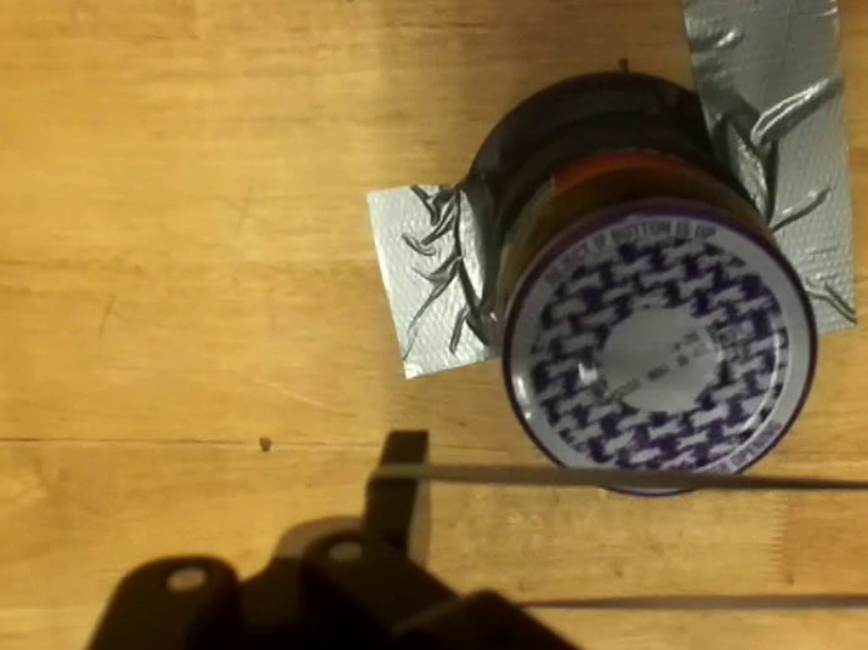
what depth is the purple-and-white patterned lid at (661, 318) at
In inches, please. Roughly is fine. 7 inches.
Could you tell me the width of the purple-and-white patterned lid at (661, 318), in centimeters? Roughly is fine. 6 centimeters.
